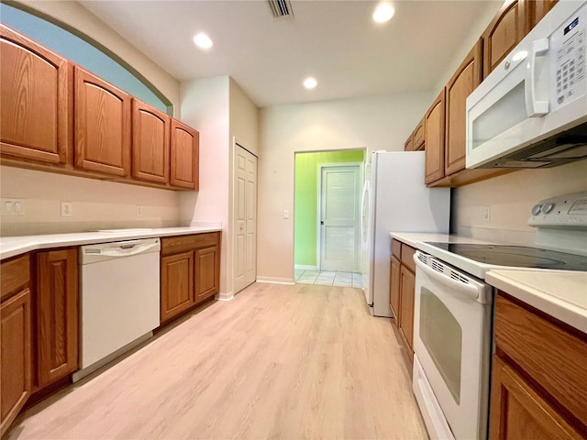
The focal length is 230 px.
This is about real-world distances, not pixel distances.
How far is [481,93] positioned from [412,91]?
233cm

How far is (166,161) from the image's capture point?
2426 mm

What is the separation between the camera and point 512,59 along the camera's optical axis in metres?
0.92

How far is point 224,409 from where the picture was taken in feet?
4.04

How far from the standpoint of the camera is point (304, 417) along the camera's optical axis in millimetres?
1189

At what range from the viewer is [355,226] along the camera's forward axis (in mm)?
4504

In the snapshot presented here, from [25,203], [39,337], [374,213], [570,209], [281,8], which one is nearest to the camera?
[570,209]

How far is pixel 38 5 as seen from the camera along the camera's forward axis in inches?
64.6

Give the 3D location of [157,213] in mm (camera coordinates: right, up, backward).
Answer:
(-1581, 80, -2666)

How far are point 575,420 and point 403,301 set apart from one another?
147 cm

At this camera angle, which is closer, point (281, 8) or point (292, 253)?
point (281, 8)

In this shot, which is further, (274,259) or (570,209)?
(274,259)

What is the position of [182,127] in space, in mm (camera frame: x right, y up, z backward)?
(-1266, 1056, -2631)

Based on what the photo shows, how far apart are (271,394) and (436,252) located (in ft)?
3.99

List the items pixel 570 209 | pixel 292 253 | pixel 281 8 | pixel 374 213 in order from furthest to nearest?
pixel 292 253, pixel 374 213, pixel 281 8, pixel 570 209

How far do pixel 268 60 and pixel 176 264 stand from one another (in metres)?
2.36

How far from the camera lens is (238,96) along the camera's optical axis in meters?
3.03

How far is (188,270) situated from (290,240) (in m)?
1.62

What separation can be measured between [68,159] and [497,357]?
2.47 m

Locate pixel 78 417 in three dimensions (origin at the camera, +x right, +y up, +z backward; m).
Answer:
(-1.10, -1.01, -1.17)

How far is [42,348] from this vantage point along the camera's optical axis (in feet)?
4.02

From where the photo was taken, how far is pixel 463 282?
2.63 ft

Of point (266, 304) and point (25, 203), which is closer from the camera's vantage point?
point (25, 203)
